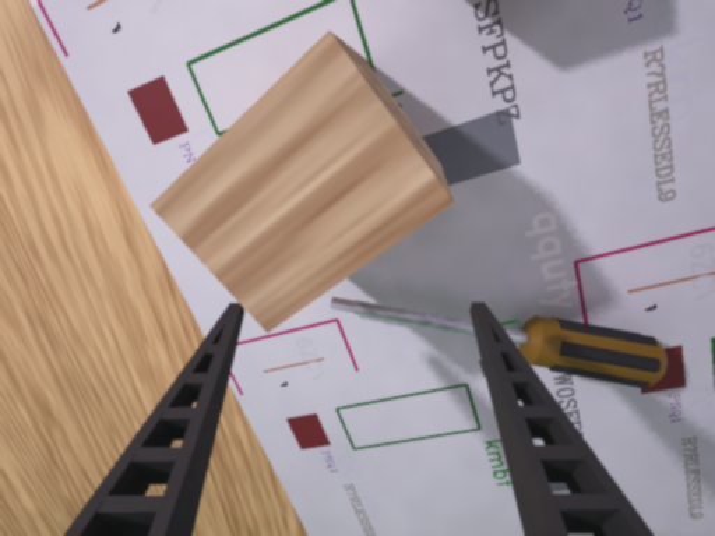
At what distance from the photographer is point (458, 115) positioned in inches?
5.80

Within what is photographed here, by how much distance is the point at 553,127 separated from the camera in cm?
14.5

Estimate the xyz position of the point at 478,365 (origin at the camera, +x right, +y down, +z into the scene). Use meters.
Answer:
(0.054, 0.043, 0.184)

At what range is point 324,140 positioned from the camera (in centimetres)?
9.5

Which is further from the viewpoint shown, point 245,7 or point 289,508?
point 289,508

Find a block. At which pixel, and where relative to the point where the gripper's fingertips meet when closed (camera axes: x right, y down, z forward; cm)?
[306, 186], offset (-1.2, -3.1, -2.3)

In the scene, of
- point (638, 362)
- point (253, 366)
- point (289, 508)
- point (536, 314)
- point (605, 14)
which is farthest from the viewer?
point (289, 508)

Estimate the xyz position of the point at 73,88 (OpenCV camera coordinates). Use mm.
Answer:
(-113, -71, 164)

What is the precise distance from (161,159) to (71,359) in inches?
4.99

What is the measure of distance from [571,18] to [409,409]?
16.8 centimetres

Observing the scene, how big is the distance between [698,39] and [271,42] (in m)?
0.139

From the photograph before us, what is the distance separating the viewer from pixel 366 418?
0.204 meters

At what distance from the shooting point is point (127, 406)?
0.226m

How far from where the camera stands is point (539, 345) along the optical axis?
0.155 metres

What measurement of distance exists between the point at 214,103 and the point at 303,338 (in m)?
0.105

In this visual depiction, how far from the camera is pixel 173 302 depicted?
19.6 cm

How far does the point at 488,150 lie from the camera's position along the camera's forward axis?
15.0cm

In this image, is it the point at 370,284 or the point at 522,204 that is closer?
the point at 522,204

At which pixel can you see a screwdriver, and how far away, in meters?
(552,344), 0.155 meters
